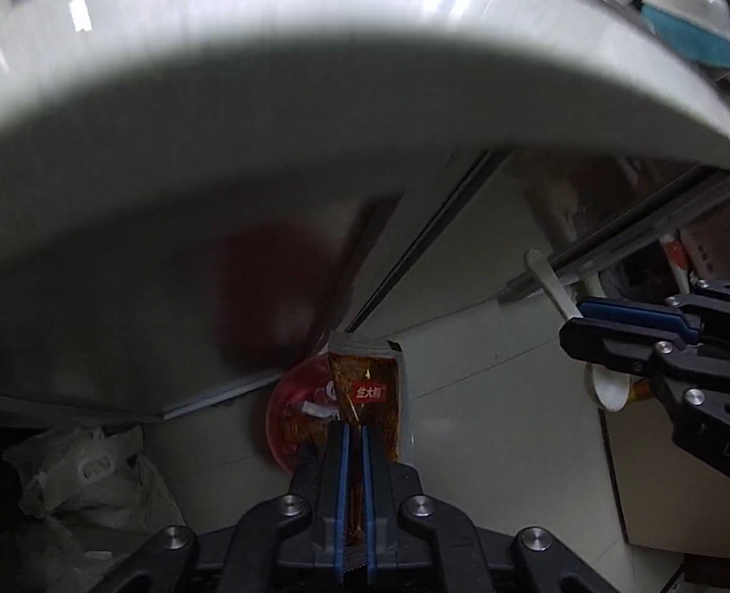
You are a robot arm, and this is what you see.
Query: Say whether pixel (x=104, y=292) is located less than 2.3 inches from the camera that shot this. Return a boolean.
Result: False
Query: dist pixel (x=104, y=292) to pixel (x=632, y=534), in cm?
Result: I'd say 140.0 centimeters.
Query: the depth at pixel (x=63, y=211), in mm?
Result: About 70 millimeters from the camera.
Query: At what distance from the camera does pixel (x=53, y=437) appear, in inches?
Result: 13.2 inches or so.
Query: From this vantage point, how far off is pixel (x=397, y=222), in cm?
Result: The depth is 19.9 centimeters.
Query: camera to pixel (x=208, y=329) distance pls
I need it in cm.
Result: I'd estimate 26.4 centimeters.
